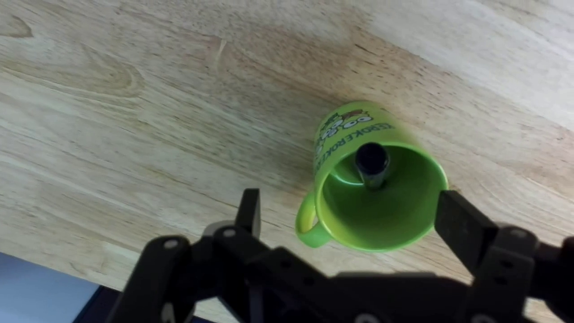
**Depth reading at point [29, 237]?**
36.9 cm

**Nearer to camera: point [55, 141], or point [52, 259]?**
point [55, 141]

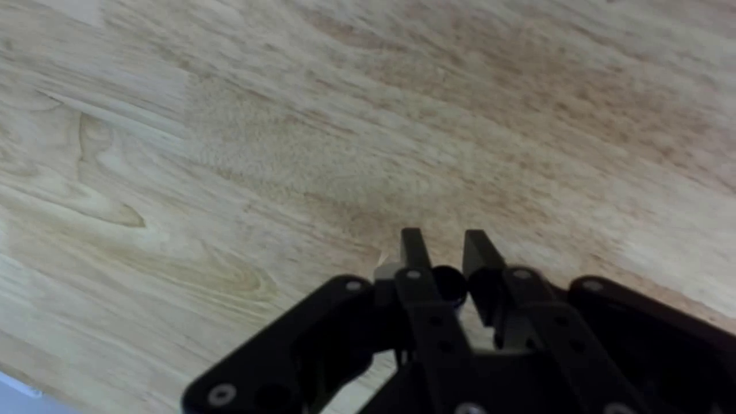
**Depth reading at point [669, 54]?**
16.4 cm

**Nearer to camera: point [276, 350], or point [573, 270]?**
point [276, 350]

